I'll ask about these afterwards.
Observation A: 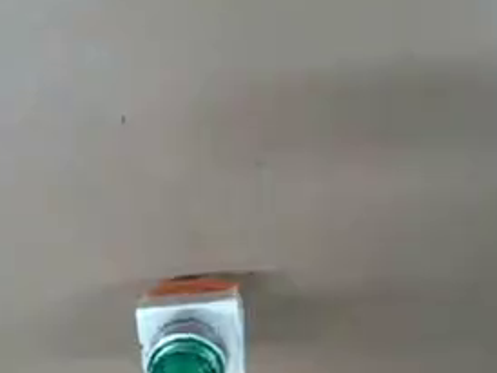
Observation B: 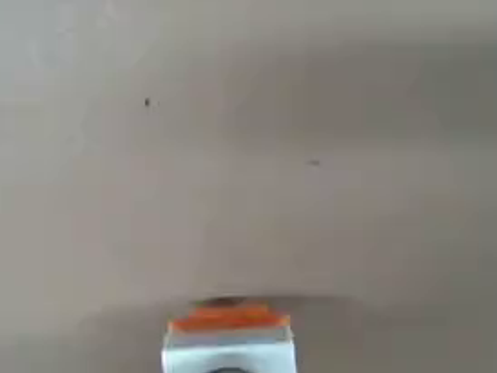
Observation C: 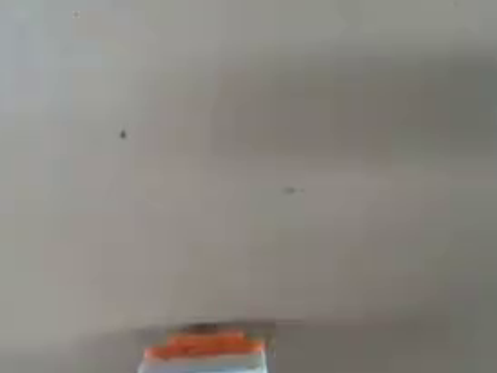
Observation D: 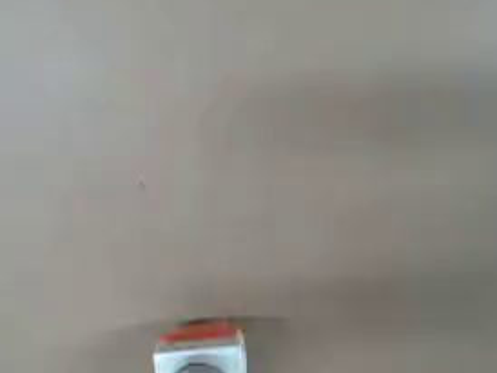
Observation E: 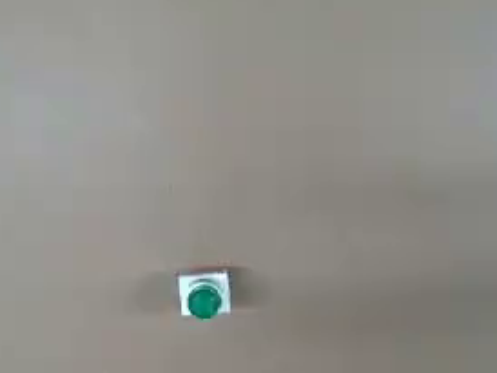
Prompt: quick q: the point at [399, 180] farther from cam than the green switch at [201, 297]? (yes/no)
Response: yes

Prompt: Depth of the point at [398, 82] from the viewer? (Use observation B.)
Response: 222 millimetres

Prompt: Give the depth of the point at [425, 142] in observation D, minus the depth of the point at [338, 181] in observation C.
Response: 91 millimetres

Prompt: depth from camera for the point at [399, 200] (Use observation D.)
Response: 322 millimetres

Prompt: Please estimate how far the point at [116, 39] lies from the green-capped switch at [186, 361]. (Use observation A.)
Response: 129 millimetres

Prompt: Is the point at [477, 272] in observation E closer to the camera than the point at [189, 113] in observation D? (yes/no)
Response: no

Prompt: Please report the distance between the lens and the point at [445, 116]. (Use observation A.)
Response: 280 millimetres

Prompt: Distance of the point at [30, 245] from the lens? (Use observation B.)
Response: 227 millimetres

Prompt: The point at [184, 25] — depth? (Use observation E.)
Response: 557 millimetres

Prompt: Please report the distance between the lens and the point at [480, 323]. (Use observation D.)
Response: 330 millimetres

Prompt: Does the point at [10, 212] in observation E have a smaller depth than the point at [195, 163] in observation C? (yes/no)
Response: no

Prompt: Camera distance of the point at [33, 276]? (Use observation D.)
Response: 321 millimetres

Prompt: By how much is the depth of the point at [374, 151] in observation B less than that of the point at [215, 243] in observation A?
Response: 60 millimetres

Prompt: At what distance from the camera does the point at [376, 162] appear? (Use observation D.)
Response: 319 millimetres

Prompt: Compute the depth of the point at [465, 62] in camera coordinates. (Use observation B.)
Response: 221 millimetres

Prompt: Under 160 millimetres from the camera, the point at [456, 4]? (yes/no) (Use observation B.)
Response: no

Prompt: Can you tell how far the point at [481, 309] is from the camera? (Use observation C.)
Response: 235 millimetres

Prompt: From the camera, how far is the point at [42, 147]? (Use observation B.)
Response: 222 millimetres

